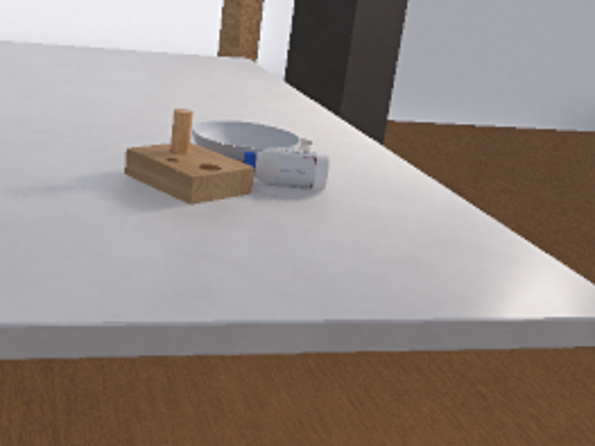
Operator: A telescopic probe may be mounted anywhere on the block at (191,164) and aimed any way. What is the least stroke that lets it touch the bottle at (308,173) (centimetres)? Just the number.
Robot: 1.2
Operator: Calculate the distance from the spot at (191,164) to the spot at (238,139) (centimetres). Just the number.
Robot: 22.1
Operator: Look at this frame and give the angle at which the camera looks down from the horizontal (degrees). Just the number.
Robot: 19
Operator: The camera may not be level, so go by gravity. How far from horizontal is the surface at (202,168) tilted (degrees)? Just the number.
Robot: 6
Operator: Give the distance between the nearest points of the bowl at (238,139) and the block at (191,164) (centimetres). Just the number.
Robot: 2.0
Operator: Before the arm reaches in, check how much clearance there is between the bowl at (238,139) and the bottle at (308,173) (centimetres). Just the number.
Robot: 0.9
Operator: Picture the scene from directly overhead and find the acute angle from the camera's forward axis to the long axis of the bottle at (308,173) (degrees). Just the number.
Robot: 82
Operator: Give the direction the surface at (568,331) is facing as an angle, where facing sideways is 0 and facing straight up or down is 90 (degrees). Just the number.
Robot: 1
